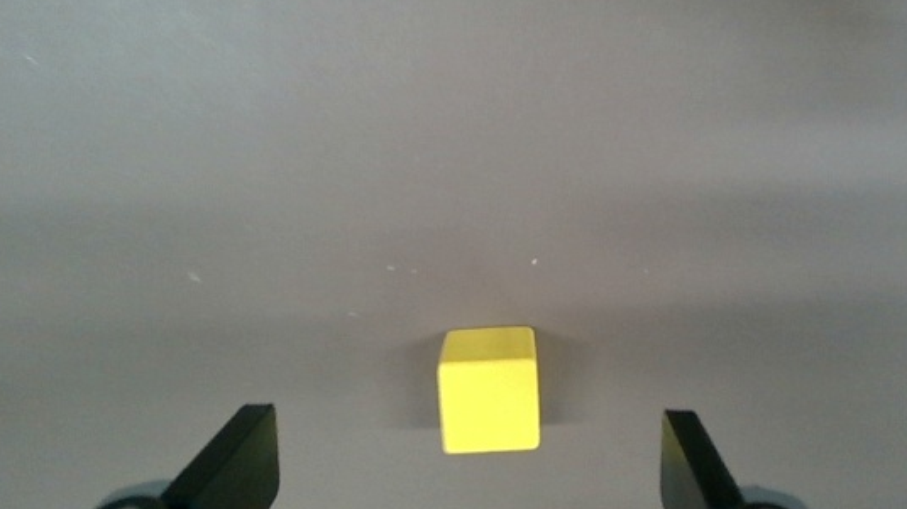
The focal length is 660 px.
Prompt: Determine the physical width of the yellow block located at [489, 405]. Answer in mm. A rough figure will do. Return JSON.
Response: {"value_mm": 49}

